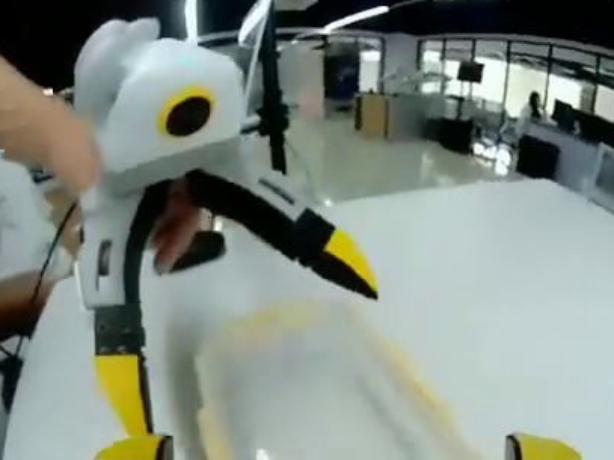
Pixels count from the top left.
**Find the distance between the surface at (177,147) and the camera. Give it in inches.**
about 6 in

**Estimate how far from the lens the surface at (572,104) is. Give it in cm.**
about 324 cm

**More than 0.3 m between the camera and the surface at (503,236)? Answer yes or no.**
yes

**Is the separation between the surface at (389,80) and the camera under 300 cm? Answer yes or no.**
no

